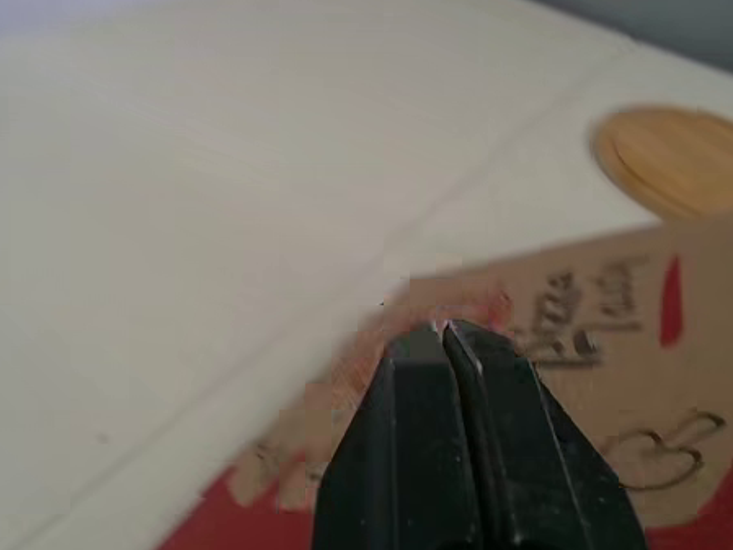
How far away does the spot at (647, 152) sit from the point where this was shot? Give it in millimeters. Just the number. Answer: 516
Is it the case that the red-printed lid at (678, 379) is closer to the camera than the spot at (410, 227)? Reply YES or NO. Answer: YES
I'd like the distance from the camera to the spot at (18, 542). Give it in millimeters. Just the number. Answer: 251
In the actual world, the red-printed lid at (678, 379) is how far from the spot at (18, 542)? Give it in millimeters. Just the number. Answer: 249
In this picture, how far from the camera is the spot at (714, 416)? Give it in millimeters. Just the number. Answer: 113
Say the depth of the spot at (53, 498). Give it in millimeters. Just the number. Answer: 267
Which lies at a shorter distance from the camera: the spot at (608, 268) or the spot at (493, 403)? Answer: spot at (493, 403)
